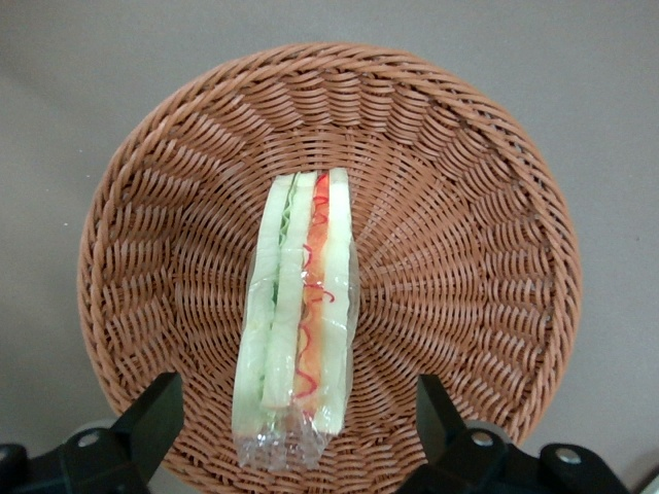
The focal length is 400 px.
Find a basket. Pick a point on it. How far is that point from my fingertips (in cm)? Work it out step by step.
Where the fingertips would meet: at (302, 380), depth ≈ 16.3 cm
Basket: at (465, 239), depth ≈ 26.4 cm
Ahead = object depth − fingertip depth = 26.4 − 16.3 = 10.1 cm
Right of the fingertips ≈ 10.1 cm
Down from the fingertips ≈ -6.1 cm
Distance = √(ahead² + right² + down²) = √(10.1² + 10.1² + (-6.1)²) = 15.5 cm
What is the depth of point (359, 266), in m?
0.269
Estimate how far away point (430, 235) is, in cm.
26.3
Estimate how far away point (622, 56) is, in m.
0.260
